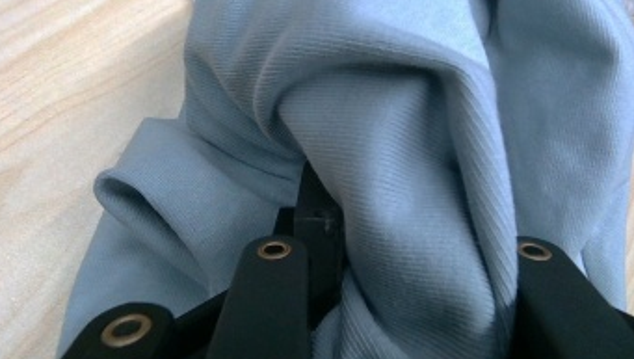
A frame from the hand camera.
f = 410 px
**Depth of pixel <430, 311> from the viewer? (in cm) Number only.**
6.9

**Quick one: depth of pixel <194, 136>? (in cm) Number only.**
12.4

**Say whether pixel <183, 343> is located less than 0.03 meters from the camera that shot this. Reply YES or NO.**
NO

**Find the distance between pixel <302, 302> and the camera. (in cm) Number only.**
6.1

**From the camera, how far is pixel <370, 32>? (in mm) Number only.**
71

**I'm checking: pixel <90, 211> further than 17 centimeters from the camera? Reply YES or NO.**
NO

